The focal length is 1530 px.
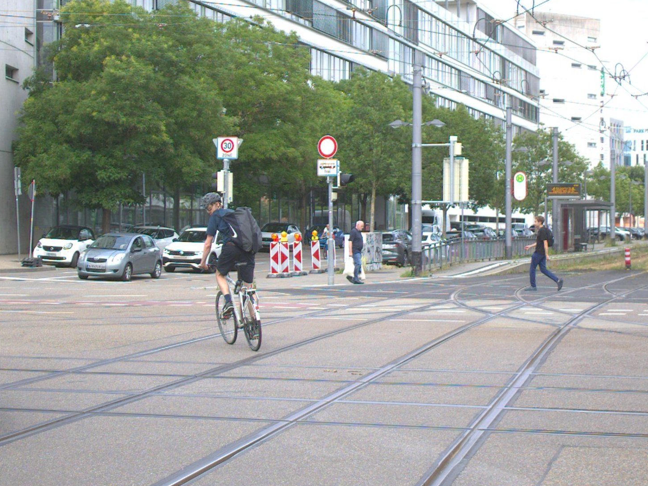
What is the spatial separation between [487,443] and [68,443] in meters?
2.95

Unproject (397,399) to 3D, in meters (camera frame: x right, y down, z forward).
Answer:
(0.66, 1.38, 13.59)

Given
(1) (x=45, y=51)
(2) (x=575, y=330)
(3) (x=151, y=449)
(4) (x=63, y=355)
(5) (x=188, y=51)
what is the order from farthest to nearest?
(1) (x=45, y=51), (5) (x=188, y=51), (2) (x=575, y=330), (4) (x=63, y=355), (3) (x=151, y=449)

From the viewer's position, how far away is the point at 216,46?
6005cm

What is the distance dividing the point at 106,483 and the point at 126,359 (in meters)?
8.53

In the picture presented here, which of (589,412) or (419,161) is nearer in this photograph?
(589,412)

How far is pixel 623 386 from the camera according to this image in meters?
14.8

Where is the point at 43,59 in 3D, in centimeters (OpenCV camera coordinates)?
(-1199, -776, 6499)

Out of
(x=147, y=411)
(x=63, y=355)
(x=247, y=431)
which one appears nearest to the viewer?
(x=247, y=431)

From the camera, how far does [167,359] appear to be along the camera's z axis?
17.5 metres

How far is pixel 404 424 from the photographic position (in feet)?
39.0

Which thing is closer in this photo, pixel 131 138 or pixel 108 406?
pixel 108 406

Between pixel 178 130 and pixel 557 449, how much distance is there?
48.6 meters

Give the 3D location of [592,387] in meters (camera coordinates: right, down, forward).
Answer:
(2.59, 1.38, 14.75)

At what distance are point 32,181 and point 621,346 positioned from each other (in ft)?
128

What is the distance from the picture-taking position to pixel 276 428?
37.7ft

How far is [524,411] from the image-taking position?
12.6 metres

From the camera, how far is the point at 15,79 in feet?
199

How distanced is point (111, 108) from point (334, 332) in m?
36.5

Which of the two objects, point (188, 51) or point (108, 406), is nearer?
point (108, 406)

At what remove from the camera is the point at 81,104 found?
57980 millimetres

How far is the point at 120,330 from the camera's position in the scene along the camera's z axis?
21998mm

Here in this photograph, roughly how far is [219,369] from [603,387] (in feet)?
13.5
